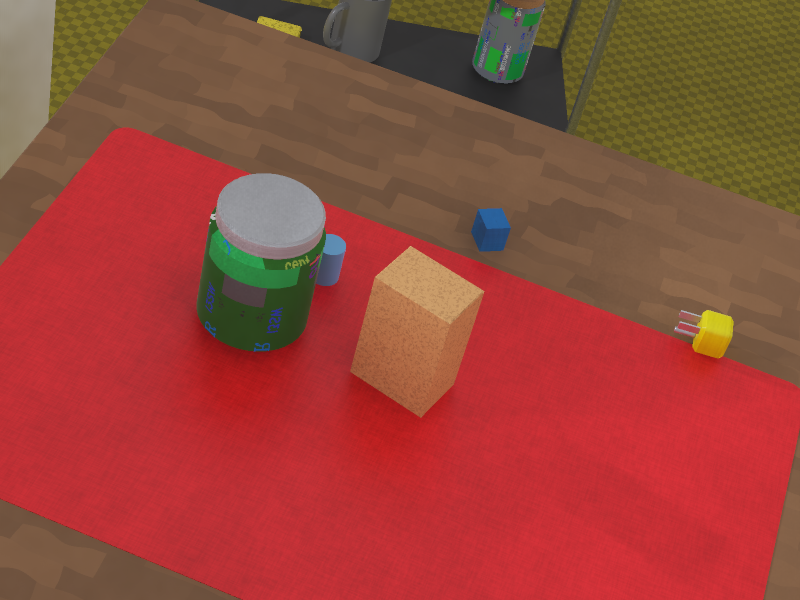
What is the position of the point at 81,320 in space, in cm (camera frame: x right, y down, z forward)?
(-22.3, 1.4, 113.4)

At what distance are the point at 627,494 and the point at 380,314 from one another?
0.697 feet

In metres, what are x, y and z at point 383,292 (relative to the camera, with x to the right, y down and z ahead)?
(-0.011, -0.005, 1.087)

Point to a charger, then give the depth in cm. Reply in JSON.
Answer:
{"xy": [707, 332], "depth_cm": 121.8}

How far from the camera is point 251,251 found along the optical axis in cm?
107.7

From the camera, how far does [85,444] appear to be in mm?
1057

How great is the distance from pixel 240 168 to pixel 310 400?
24.5 centimetres

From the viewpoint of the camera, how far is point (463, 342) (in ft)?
3.68

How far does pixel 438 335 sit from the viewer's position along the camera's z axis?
1078 millimetres

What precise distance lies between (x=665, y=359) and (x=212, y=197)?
368mm

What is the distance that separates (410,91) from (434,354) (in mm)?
378

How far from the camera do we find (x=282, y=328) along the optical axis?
112.9 centimetres

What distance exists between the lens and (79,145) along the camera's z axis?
4.147ft

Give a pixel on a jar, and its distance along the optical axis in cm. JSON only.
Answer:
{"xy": [261, 262], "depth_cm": 108.1}

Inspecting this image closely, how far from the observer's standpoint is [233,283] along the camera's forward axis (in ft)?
3.60

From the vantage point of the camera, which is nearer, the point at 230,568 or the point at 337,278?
the point at 230,568

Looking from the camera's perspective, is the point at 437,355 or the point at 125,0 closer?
the point at 437,355

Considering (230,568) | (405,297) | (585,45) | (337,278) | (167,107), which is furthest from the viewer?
(585,45)

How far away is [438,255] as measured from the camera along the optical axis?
1.26m
